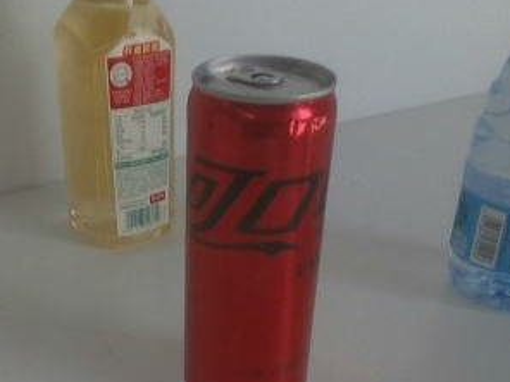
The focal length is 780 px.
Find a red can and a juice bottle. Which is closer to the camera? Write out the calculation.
Red can: pixel (255, 234), depth ≈ 29.3 cm
Juice bottle: pixel (114, 114), depth ≈ 44.5 cm
Depths: 29.3 < 44.5
Closer: red can
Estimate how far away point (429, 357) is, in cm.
39.3
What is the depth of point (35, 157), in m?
0.57
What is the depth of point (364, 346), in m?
0.40
